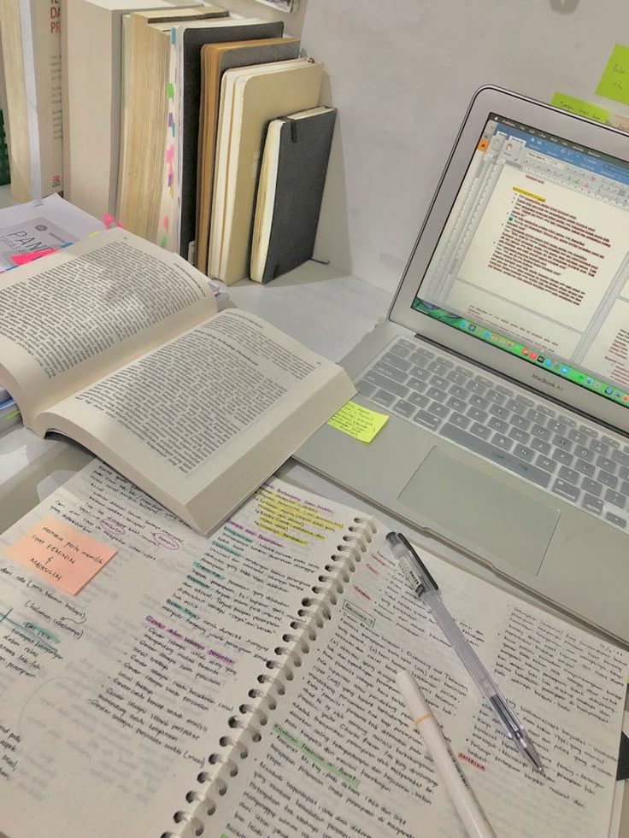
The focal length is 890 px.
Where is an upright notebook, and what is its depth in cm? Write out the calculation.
Position in the image: (210, 116)
Edge pixels: (196, 266), (246, 41)
Apparent span = sqrt((246 - 196)**2 + (266 - 41)**2) = 230 px
Real span ~ 18.1 cm
Depth = focal length * real span / apparent span = 890 * 18.1 / 230 = 70.0 cm
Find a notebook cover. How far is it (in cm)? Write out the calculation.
Position in the image: (193, 108)
Edge pixels: (179, 253), (224, 27)
Apparent span = sqrt((224 - 179)**2 + (253 - 27)**2) = 230 px
Real span ~ 18.0 cm
Depth = focal length * real span / apparent span = 890 * 18.0 / 230 = 69.7 cm
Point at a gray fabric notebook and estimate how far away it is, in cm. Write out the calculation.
Position in the image: (290, 191)
Edge pixels: (271, 278), (314, 108)
Apparent span = sqrt((314 - 271)**2 + (278 - 108)**2) = 175 px
Real span ~ 15.0 cm
Depth = focal length * real span / apparent span = 890 * 15.0 / 175 = 76.3 cm
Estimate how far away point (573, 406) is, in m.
0.674
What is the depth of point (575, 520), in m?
0.596
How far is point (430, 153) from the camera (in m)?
0.734
